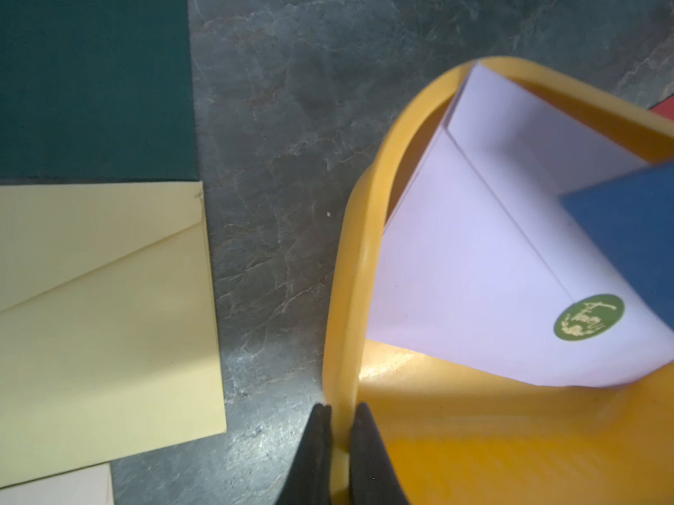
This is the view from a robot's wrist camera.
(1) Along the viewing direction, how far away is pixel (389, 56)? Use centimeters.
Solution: 15.0 centimeters
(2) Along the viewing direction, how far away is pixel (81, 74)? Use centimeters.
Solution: 11.3 centimeters
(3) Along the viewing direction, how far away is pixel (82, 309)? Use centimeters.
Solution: 11.5 centimeters
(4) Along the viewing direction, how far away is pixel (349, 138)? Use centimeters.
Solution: 14.6 centimeters
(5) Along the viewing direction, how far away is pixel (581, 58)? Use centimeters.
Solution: 18.8 centimeters
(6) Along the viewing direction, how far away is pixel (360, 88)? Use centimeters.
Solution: 14.6 centimeters
